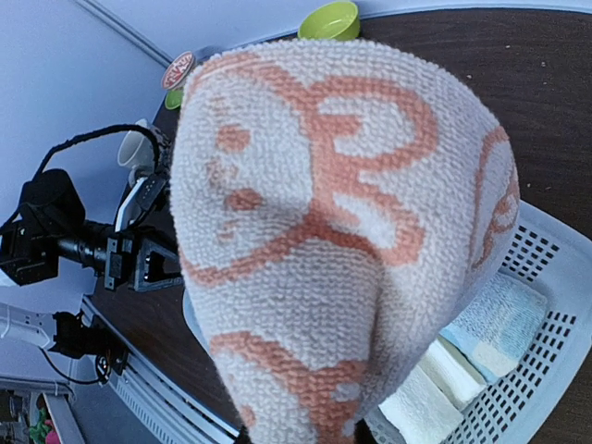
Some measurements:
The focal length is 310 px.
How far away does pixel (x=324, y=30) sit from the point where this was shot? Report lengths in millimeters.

498 mm

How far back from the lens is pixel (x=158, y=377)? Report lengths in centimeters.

47.4 cm

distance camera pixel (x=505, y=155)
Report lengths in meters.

0.066 m

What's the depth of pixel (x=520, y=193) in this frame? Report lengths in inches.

11.1 in

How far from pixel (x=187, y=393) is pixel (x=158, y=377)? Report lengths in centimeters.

8.5 cm

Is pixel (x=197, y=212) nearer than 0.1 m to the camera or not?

yes

